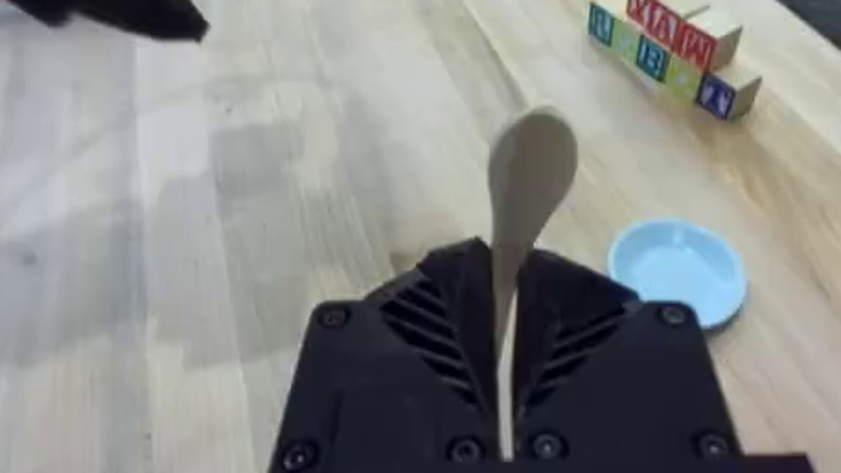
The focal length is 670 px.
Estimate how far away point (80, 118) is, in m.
0.489
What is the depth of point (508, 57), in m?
0.547
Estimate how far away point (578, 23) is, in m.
0.585
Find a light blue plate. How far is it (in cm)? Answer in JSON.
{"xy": [670, 258], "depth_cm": 40.3}
